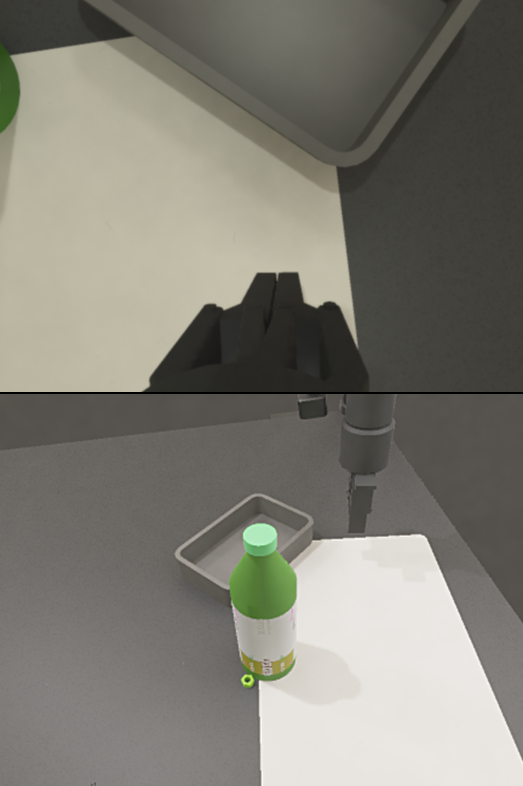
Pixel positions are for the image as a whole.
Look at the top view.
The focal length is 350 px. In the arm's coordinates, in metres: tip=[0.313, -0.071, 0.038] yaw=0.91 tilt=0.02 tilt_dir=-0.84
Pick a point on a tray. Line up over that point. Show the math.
Tray: at (293, 30)
Spot straight below the gripper: (282, 262)
Offset right in the image ≈ 0.009 m
Offset up in the image ≈ 0.136 m
Image right, in the arm's axes = (cos(yaw), sin(yaw)) = (cos(0.91), sin(0.91)) = (0.614, 0.790)
Image up, in the arm's axes = (-sin(yaw), cos(yaw)) = (-0.790, 0.614)
Move = offset right × image right + offset up × image up = 0.009 × (0.614, 0.790) + 0.136 × (-0.790, 0.614) = (-0.102, 0.091) m
Target = tip + move = (0.313, -0.071) + (-0.102, 0.091) = (0.211, 0.020) m
Length of the move = √((-0.102)² + 0.091²) = 0.137 m
Lined up before moving (within 0.02 m)? 0.137 ≥ 0.02, so no
